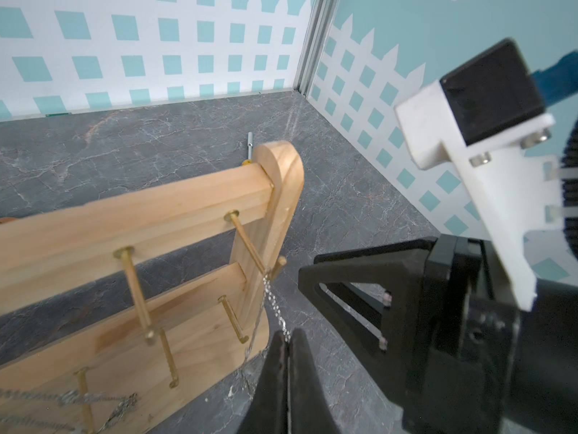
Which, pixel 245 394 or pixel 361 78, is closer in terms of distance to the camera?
pixel 245 394

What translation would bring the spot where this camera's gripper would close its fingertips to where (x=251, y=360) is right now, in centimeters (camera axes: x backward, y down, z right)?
(-13.2, 7.6, -3.4)

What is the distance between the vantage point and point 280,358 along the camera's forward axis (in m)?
0.080

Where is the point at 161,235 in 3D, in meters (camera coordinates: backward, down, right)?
(-0.088, 0.006, -0.046)

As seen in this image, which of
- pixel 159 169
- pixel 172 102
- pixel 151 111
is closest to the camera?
pixel 159 169

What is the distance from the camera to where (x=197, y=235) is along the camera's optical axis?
0.101m

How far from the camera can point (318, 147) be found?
0.460 m

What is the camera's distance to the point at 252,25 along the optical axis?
1.490 feet

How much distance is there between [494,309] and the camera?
3.21 inches

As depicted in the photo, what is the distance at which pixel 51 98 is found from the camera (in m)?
0.351

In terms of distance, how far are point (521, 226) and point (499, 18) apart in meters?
0.384

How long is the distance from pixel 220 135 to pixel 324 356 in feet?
1.116

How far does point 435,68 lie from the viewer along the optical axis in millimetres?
390

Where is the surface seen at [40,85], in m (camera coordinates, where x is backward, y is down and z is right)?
(-0.334, -0.173, -0.349)

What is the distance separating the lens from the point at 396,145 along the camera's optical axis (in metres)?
0.487

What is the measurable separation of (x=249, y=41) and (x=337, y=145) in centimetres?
26.0

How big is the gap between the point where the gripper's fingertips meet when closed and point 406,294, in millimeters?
54

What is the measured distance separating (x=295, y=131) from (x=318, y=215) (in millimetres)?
195

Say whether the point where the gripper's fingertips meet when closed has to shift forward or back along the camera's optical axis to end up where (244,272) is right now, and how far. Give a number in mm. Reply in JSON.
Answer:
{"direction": "forward", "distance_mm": 76}

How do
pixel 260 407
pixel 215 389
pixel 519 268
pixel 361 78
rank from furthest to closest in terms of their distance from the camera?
1. pixel 361 78
2. pixel 215 389
3. pixel 519 268
4. pixel 260 407

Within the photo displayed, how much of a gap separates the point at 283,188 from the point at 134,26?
0.422 metres

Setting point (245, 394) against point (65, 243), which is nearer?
point (65, 243)

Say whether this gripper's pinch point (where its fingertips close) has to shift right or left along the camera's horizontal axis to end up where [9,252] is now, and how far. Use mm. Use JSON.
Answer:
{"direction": "left", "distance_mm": 76}

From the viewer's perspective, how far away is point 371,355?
12.5cm

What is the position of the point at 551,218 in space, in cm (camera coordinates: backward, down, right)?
(-8.8, 0.0, 9.5)

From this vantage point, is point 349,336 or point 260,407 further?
point 349,336

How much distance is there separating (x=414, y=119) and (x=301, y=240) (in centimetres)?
23.1
